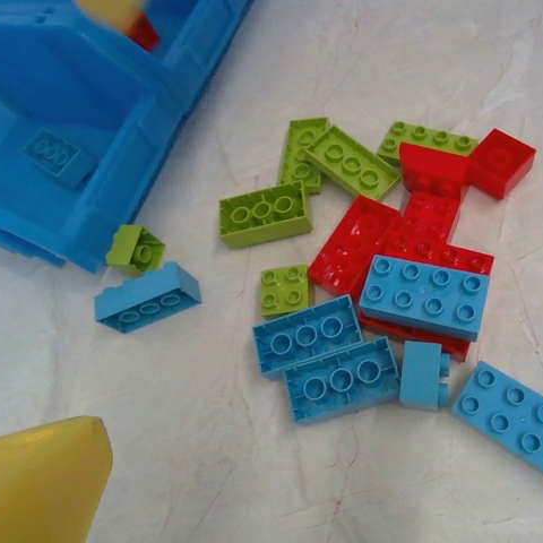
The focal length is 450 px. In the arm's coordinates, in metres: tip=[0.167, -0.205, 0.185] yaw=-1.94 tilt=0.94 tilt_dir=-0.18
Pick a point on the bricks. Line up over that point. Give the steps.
Bricks: at (424, 296)
Going straight down, the gripper lands at: (407, 472)
Offset right in the image ≈ 0.020 m
Offset up in the image ≈ 0.083 m
Image right, in the arm's axes = (cos(yaw), sin(yaw)) = (cos(-1.94), sin(-1.94)) = (-0.361, -0.933)
Image up, in the arm's axes = (-sin(yaw), cos(yaw)) = (0.933, -0.361)
Move = offset right × image right + offset up × image up = 0.020 × (-0.361, -0.933) + 0.083 × (0.933, -0.361) = (0.070, -0.049) m
Goal = tip + move = (0.167, -0.205) + (0.070, -0.049) = (0.237, -0.254) m
Length of the move = √(0.070² + (-0.049)²) = 0.085 m
Lined up before moving (within 0.02 m)? 0.085 ≥ 0.02, so no
